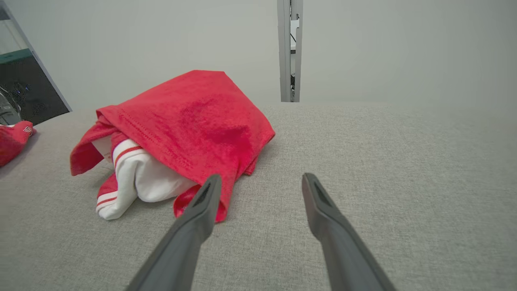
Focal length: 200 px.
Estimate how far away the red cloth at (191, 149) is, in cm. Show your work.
Physical size: about 13.4 cm
Opposite edges: (117, 105), (238, 177)
Size in the image = sqrt((238 - 117)^2 + (177 - 105)^2) = 141 px
Depth = focal length * physical size / size in the image = 200 * 13.4 / 141 = 19.0 cm
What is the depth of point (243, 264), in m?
0.152
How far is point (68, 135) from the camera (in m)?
0.388
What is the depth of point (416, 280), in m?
0.133
